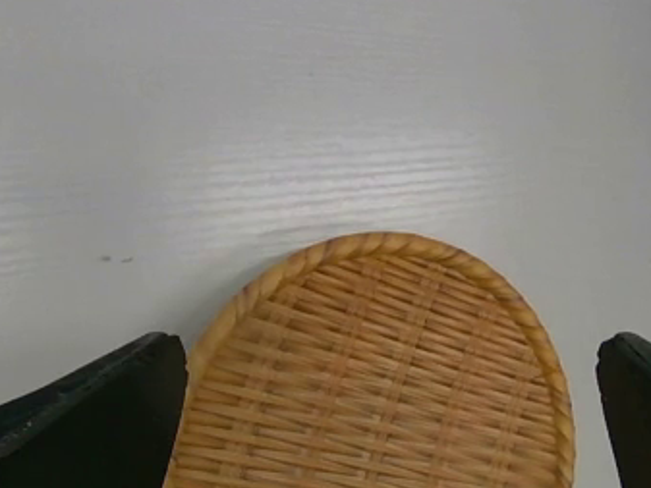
Question: the depth at pixel <157, 477>?
Answer: I'd estimate 13.9 centimeters.

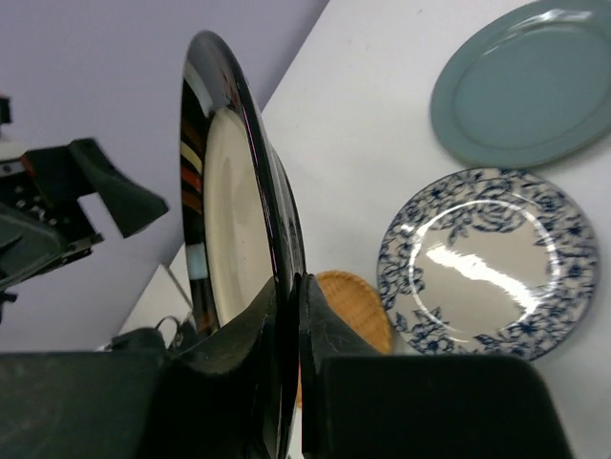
Question: the depth at pixel <373, 344>?
Answer: I'd estimate 8.0 centimeters.

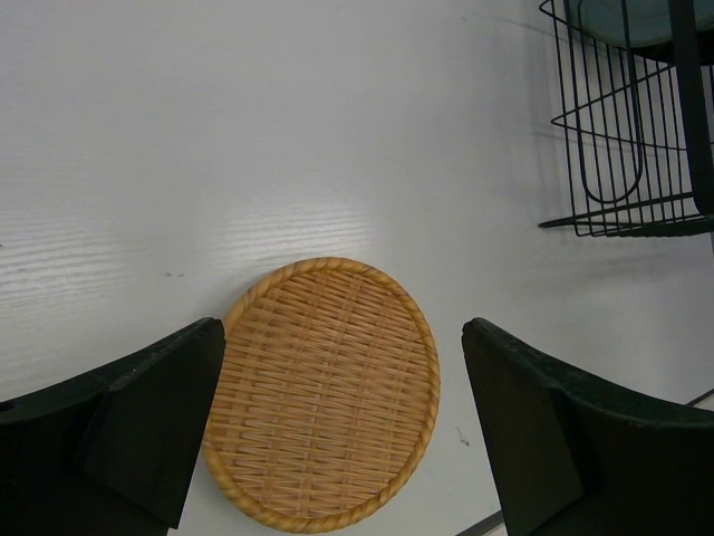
Question: the depth at pixel <663, 102>?
Answer: I'd estimate 57.8 centimeters.

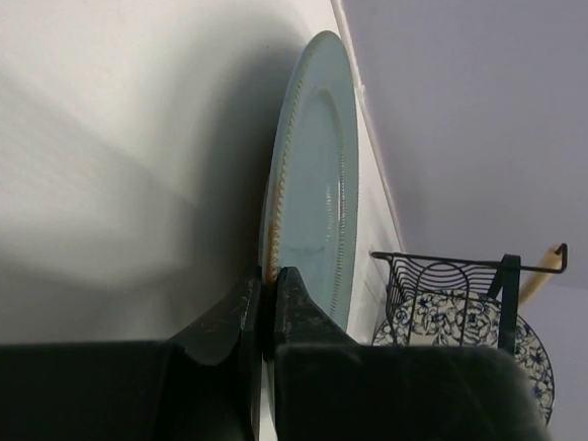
Question: the depth at pixel <541, 319>?
Answer: I'd estimate 74.7 centimeters.

